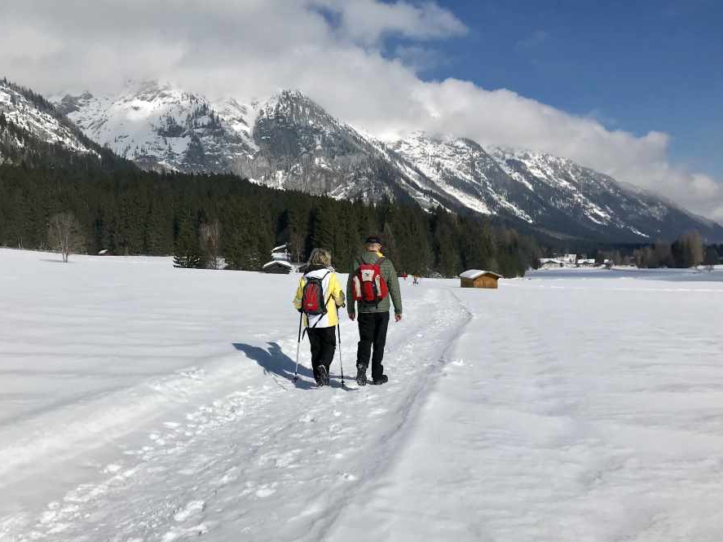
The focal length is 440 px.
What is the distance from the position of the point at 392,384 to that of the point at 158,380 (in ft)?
14.1

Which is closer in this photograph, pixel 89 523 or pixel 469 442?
pixel 89 523

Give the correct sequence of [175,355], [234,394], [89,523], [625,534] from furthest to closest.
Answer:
[175,355], [234,394], [89,523], [625,534]

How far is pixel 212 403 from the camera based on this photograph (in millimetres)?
7364

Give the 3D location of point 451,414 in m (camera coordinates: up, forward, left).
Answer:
(-1.99, 6.05, -1.24)

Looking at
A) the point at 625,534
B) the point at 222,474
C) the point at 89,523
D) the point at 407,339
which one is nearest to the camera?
the point at 625,534

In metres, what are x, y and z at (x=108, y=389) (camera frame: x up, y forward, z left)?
(-1.94, 6.99, 4.12)

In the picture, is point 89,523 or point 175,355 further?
point 175,355

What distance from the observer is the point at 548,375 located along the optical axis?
857cm

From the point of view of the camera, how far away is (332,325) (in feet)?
27.3

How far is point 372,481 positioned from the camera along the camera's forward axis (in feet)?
13.4

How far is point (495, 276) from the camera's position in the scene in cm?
6666

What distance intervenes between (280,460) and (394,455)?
1283 mm

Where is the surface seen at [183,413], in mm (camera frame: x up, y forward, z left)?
(-2249, 6780, 2795)

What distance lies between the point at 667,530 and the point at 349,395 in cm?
510

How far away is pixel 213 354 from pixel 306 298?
350 centimetres

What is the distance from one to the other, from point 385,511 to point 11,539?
3094mm

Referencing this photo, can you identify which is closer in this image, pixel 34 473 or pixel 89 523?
pixel 89 523

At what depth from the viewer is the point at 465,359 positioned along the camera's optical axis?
1035 cm

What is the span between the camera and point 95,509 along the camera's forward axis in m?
4.02

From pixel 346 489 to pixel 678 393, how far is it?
19.3 ft

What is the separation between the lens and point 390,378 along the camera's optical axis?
898cm

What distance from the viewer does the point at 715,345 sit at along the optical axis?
1222 centimetres
